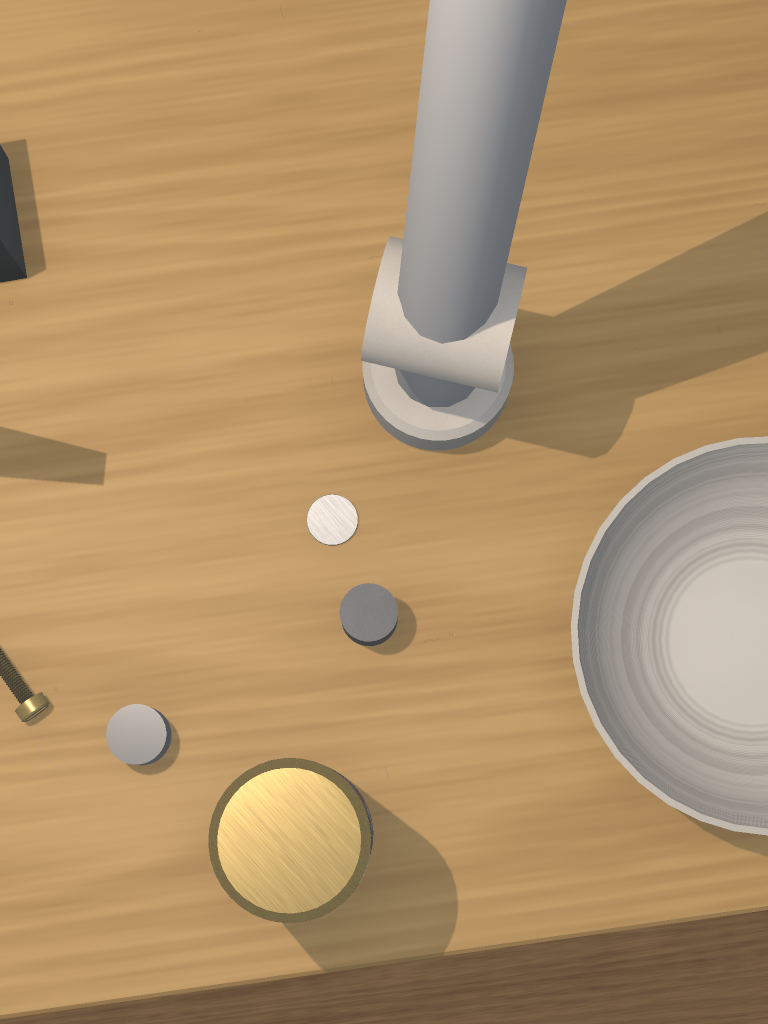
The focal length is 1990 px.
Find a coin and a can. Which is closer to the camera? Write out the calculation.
Coin: pixel (332, 519), depth: about 94.3 cm
Can: pixel (290, 840), depth: about 80.3 cm
Comparison: 80.3 < 94.3
Closer: can
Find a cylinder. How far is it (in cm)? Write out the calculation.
Pixel: (369, 614)
Edge pixels: (369, 583), (369, 645)
Span in the image = 645 - 583 = 62 px
Real span: about 2.8 cm
Distance = focal length * real span / span in the image = 1990 * 2.8 / 62 = 89.9 cm
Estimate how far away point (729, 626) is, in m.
0.933
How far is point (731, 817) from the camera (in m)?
0.879
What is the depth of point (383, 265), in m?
0.802
